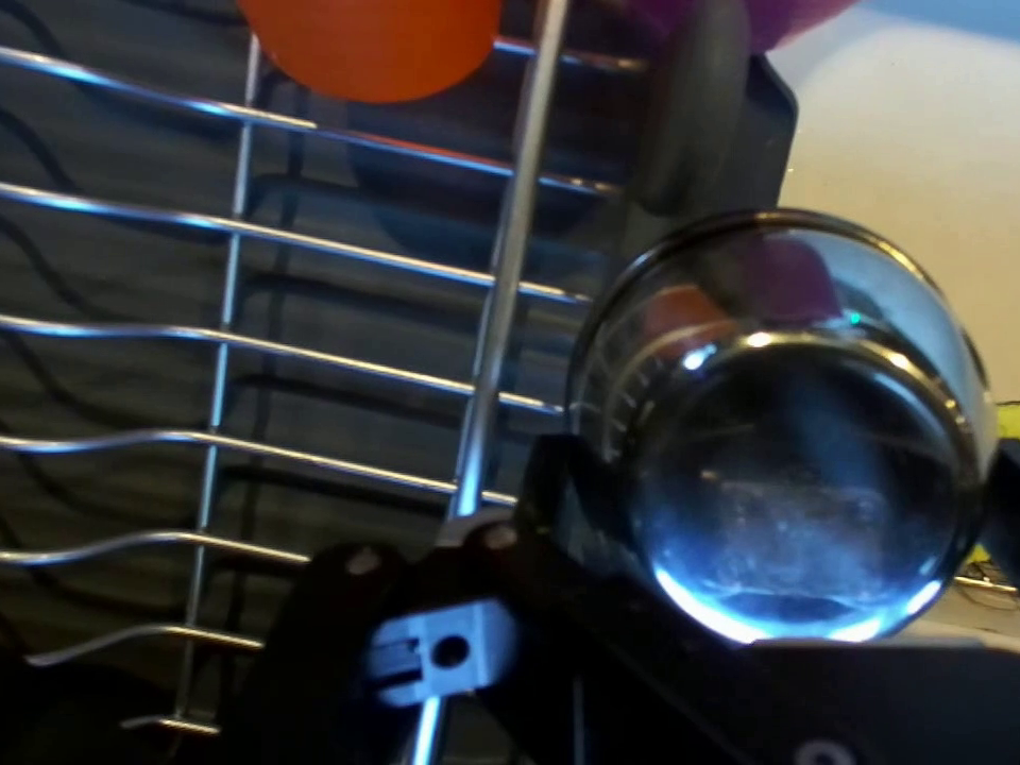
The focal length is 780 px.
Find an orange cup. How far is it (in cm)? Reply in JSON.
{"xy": [375, 51], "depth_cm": 16.9}
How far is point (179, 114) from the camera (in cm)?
22.8
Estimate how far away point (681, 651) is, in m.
0.086
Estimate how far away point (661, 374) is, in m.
0.137
